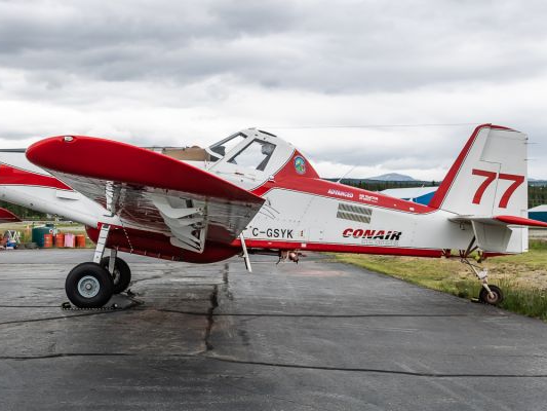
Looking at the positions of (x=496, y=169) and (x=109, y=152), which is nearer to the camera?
(x=109, y=152)

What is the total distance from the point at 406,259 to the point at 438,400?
2185 centimetres

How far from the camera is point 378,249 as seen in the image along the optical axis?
11.1 m

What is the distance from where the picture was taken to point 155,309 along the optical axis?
9.89 metres

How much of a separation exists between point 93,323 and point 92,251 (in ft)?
87.2

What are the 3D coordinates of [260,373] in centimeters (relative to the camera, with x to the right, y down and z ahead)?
(-13, 167, 574)

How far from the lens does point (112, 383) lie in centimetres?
519

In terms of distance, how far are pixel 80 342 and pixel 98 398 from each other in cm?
236

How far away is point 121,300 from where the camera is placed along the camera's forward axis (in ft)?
35.2

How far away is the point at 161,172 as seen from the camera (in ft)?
21.4

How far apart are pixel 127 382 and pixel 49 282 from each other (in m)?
10.1

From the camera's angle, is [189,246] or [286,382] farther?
[189,246]

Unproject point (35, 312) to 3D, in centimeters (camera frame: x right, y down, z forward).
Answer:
(-385, 173, 920)

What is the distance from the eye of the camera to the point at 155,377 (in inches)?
215

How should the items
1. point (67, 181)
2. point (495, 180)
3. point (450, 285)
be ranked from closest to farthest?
point (67, 181) < point (495, 180) < point (450, 285)

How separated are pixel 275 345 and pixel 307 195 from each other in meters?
4.20

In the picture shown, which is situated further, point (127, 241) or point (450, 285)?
point (450, 285)

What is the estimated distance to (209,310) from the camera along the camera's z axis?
992cm

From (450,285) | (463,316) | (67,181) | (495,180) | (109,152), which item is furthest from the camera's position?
(450,285)

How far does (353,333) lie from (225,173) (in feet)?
12.2

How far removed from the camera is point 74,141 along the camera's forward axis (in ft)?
20.4

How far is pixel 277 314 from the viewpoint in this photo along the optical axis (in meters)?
9.58

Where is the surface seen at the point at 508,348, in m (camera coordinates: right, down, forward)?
(2.95, 1.80, 7.35)
